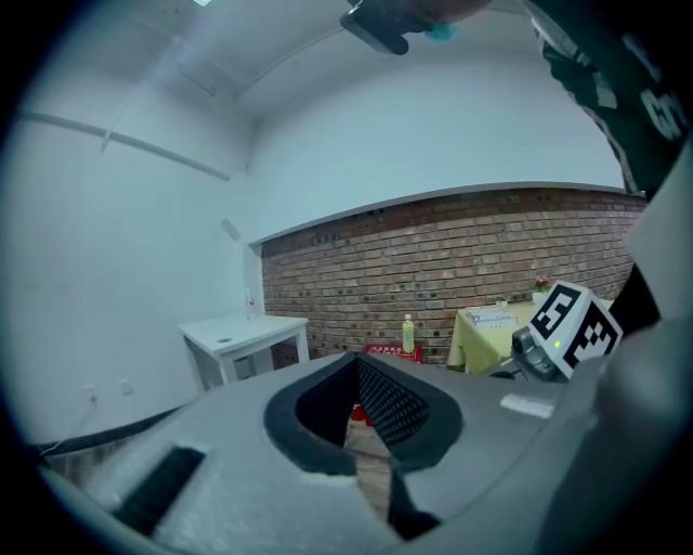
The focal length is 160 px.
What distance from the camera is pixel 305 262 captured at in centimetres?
126.1

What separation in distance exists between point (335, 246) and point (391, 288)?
49.5cm

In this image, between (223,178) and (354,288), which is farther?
(223,178)

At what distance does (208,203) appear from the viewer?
1.10 meters

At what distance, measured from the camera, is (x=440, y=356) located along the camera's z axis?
864 millimetres

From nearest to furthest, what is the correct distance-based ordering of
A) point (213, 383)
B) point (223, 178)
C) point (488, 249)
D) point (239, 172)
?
1. point (488, 249)
2. point (213, 383)
3. point (223, 178)
4. point (239, 172)

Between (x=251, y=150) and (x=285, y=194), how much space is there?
1054 millimetres

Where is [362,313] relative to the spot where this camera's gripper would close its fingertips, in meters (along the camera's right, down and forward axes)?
(0.061, 0.206, 0.958)

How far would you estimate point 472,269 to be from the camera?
0.81 meters

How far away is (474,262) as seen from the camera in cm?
80.8

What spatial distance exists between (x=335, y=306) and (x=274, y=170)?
1.31m

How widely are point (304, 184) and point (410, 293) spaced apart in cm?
106.8

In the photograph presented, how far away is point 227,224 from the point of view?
1258 mm

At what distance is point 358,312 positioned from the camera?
3.535ft

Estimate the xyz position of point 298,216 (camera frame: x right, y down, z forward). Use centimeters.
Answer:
(-38.9, -42.8, 112.4)

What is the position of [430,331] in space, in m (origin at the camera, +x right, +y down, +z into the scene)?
(0.469, 0.337, 0.895)

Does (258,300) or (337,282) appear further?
(258,300)

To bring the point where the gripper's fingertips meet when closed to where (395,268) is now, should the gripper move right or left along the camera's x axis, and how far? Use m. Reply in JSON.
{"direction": "right", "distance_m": 0.264}

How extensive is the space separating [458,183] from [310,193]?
951 millimetres

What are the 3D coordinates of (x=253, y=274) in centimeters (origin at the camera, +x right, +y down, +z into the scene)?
(-92.3, 0.0, 141.1)

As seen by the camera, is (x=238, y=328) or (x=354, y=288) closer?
(x=238, y=328)

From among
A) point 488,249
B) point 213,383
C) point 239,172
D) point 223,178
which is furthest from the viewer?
point 239,172

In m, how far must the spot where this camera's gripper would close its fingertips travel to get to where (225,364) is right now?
0.71

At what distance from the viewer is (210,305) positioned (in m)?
1.09

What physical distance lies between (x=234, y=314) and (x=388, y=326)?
131.4cm

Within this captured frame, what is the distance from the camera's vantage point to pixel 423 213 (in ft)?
3.04

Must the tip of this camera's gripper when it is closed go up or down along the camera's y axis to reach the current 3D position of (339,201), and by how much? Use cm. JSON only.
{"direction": "up", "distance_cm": 52.7}
